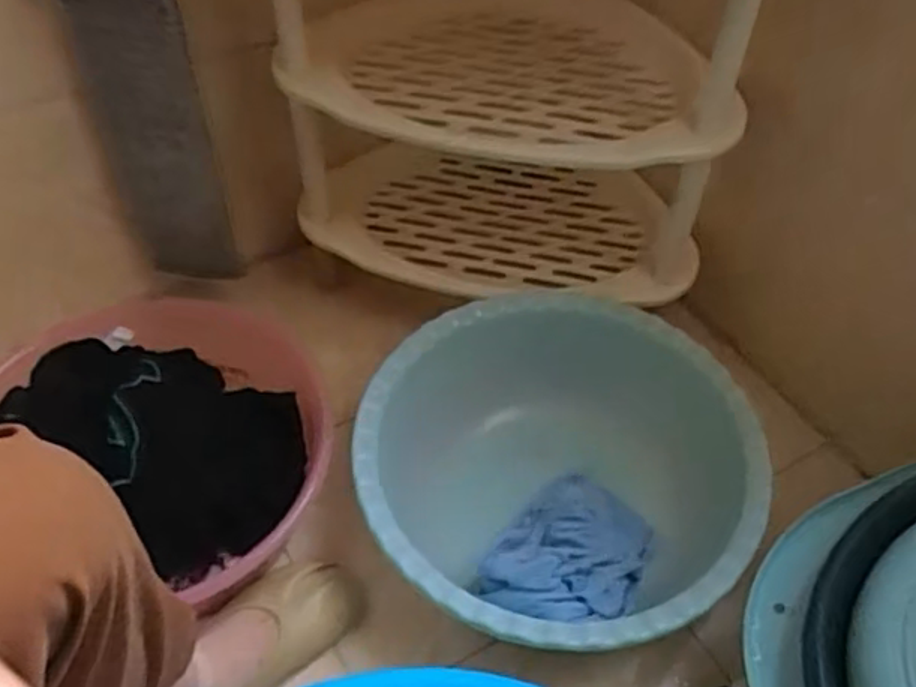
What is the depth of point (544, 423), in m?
0.750
